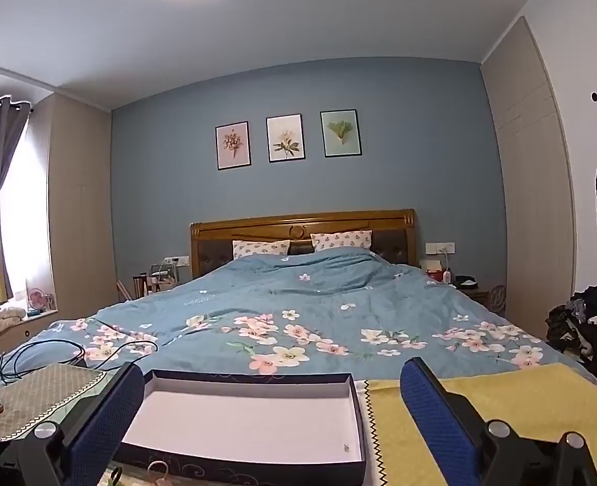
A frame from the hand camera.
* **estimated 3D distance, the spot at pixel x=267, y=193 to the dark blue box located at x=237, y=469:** 8.0 feet
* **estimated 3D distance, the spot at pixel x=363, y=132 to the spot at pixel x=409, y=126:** 1.3 feet
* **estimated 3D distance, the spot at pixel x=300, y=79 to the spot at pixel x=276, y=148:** 2.2 feet
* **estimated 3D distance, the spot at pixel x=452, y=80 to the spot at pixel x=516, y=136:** 2.6 feet
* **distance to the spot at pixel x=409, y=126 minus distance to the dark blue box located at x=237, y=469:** 7.1 feet
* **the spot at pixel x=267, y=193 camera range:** 8.4 feet
